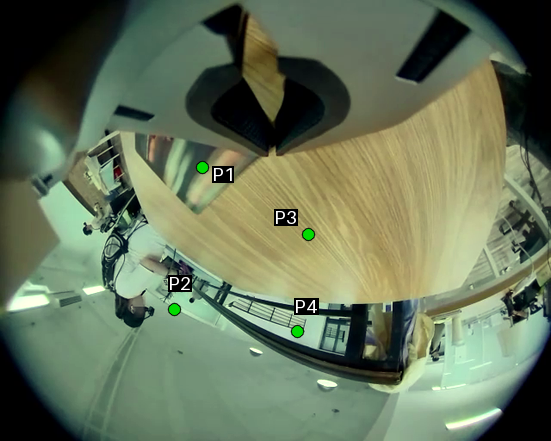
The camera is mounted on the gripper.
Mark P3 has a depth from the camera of 17.9 centimetres.
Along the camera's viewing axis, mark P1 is 15.2 centimetres out.
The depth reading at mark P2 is 359.6 centimetres.
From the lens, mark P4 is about 480.3 centimetres away.
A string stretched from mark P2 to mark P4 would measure 525.6 centimetres.
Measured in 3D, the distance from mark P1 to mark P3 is 17.1 centimetres.
